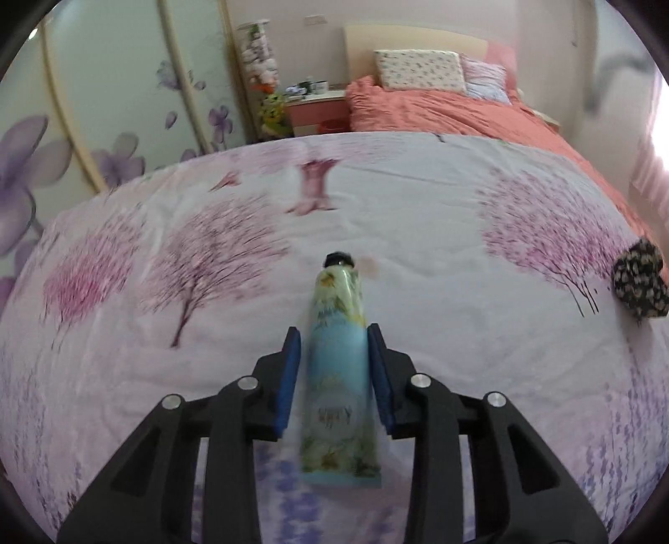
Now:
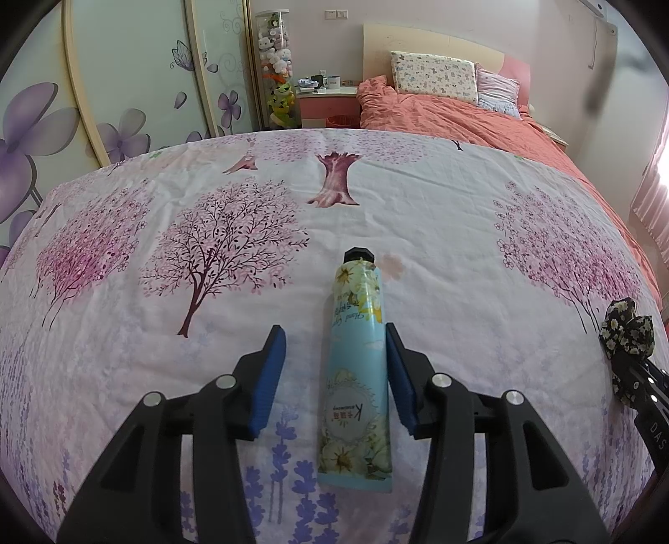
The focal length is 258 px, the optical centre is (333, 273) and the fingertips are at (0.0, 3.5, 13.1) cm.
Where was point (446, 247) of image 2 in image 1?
[425, 242]
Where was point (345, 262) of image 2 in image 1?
[326, 267]
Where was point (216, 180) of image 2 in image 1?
[203, 199]
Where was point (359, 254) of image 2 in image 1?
[339, 258]
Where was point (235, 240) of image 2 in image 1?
[219, 255]
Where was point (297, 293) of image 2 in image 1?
[277, 300]
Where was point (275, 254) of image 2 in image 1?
[257, 265]
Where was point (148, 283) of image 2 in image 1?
[144, 301]
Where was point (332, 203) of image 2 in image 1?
[310, 210]
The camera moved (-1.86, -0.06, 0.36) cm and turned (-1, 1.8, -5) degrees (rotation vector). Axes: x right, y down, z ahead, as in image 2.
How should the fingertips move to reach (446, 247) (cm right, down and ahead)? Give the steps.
Match in image 1: (425, 242)
Lens distortion: too large to triangulate
Depth by eye ~ 16.3 cm
Right of the camera ~ 7.7 cm
Down from the camera ~ -1.8 cm
Offset = (right, down, depth) - fingertips = (7.7, -1.8, 16.3) - (0.0, 3.5, 13.1) = (7.7, -5.3, 3.2) cm
Between the fingers? no
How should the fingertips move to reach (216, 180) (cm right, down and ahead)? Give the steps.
Match in image 1: (203, 199)
Lens distortion: too large to triangulate
Depth by eye ~ 22.3 cm
Right of the camera ~ -11.5 cm
Down from the camera ~ -9.1 cm
Offset = (right, down, depth) - fingertips = (-11.5, -9.1, 22.3) - (0.0, 3.5, 13.1) = (-11.5, -12.6, 9.2) cm
Between the fingers? no
